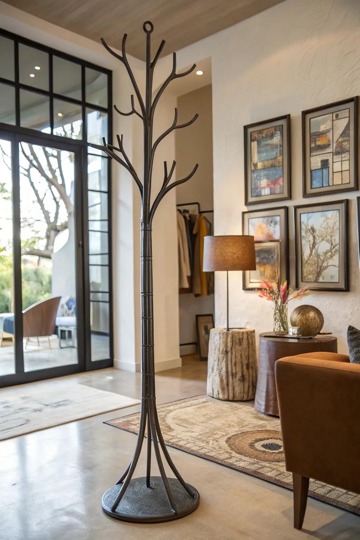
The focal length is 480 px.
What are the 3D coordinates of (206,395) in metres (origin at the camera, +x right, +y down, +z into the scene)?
(0.22, 1.05, 4.06)

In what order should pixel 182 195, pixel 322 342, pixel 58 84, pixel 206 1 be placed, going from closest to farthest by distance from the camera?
pixel 322 342
pixel 206 1
pixel 58 84
pixel 182 195

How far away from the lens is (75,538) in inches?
72.9

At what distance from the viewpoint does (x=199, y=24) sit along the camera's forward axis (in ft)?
14.6

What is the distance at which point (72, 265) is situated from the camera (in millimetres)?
5047

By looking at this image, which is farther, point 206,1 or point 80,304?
point 80,304

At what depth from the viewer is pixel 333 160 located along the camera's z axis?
3723 millimetres

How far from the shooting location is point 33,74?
4668 mm

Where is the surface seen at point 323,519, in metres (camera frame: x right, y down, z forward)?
(0.59, 1.03, 2.00)

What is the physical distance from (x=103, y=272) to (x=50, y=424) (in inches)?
89.3

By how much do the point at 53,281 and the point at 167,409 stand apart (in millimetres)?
1931

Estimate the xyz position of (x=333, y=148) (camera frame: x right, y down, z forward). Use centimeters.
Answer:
(118, -93, 371)

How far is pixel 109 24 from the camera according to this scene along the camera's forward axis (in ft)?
14.8

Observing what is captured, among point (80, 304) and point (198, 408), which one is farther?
point (80, 304)

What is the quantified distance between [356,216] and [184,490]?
7.70 feet

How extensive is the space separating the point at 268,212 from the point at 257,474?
233 cm

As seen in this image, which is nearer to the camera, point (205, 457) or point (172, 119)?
point (205, 457)

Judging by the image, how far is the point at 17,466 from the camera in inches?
102

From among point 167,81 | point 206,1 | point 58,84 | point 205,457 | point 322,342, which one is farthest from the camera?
point 58,84

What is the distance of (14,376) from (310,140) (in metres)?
3.35

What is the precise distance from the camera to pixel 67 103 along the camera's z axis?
4.95 metres

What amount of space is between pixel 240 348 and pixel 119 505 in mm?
1974

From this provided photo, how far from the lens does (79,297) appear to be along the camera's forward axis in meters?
5.10
